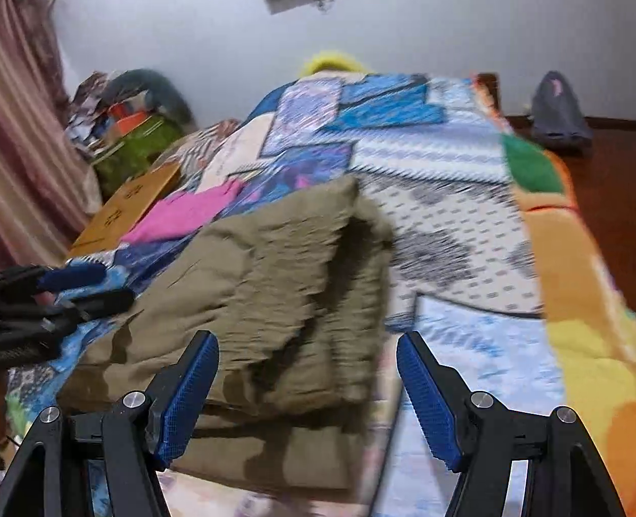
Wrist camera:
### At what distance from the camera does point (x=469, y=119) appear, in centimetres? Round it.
44

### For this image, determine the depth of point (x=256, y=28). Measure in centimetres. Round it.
129

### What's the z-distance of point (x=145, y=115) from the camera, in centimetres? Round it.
150

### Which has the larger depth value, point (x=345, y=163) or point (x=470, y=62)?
point (x=470, y=62)

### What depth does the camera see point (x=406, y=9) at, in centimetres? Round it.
111

